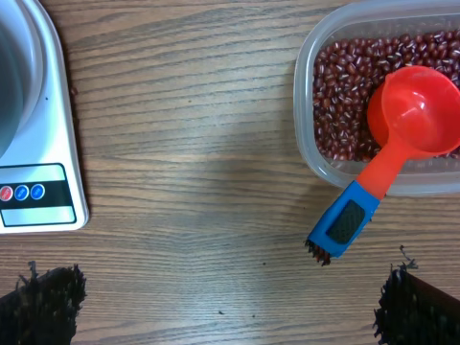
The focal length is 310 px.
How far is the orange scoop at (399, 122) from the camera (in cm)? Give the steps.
Actual size ~ 5.4 cm
Endpoints: (377, 90), (423, 158)
Size in pixels = sqrt((423 - 377)**2 + (158 - 90)**2) = 82 px
Distance from the camera = focal length * actual size / size in pixels = 310 * 5.4 / 82 = 20.4 cm
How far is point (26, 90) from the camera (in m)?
0.23
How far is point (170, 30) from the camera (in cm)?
25.5
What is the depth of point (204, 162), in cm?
27.3
